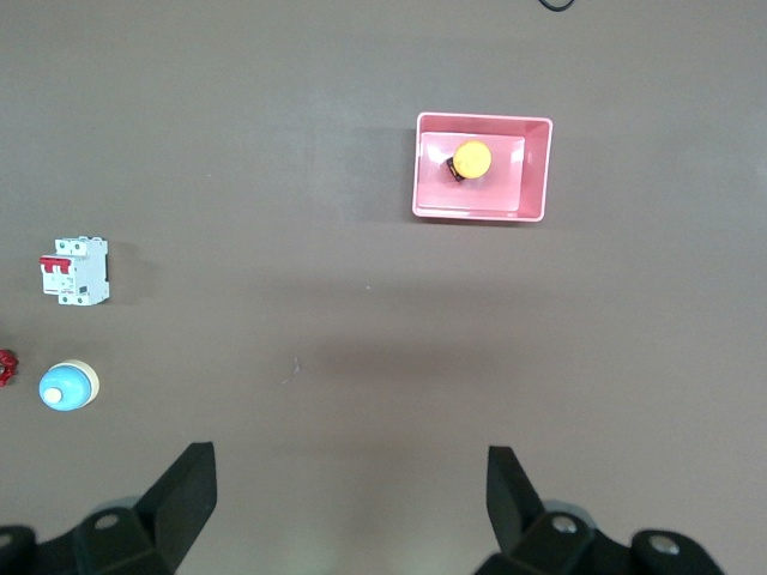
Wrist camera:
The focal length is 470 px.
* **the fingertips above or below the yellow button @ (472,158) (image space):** below
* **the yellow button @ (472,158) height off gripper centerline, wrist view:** up by 157 mm
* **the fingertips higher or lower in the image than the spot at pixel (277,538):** higher
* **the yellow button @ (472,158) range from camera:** 479 mm
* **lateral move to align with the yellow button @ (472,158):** right by 103 mm
